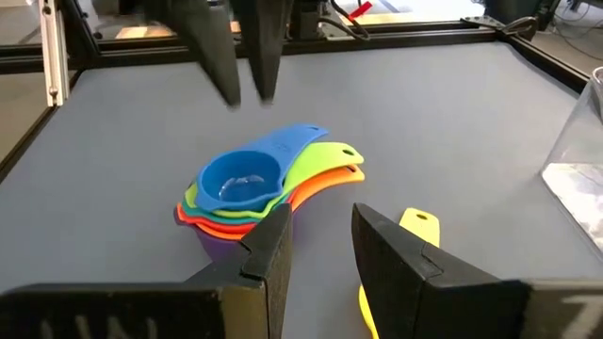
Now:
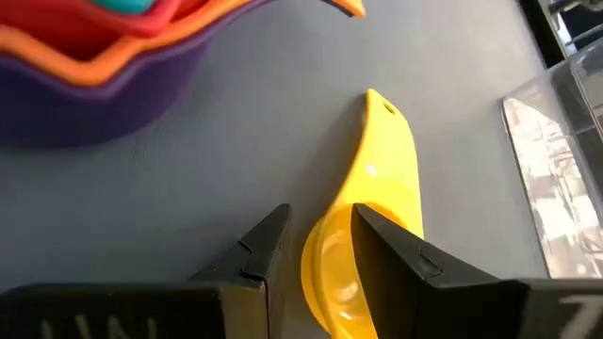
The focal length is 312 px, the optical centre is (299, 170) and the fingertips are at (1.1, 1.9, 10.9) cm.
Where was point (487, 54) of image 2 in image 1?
[522, 144]
